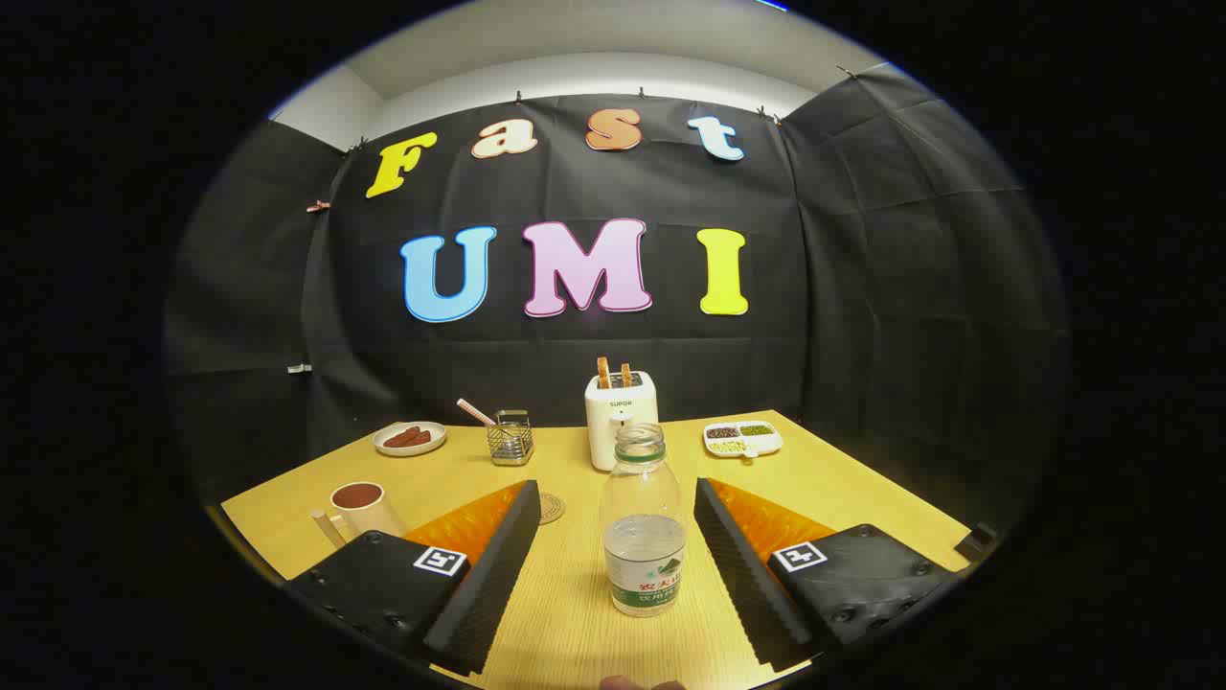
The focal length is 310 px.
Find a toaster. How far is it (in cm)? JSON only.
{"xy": [619, 405], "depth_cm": 48.9}
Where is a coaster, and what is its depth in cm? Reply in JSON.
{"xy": [551, 504], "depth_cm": 39.6}
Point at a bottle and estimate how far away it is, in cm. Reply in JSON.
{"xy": [640, 496], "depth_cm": 16.5}
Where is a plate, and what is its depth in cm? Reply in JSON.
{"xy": [397, 427], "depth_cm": 63.9}
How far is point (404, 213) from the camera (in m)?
0.751
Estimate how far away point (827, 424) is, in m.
0.841
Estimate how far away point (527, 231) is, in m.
0.781
